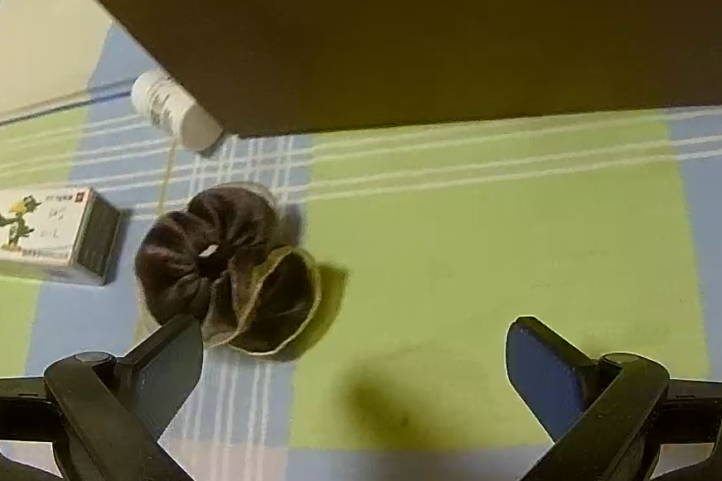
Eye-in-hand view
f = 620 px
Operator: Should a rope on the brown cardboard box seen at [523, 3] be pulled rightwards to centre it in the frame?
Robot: no
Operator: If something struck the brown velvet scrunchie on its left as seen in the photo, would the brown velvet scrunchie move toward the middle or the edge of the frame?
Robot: the middle
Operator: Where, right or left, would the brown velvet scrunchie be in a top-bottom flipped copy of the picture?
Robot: left
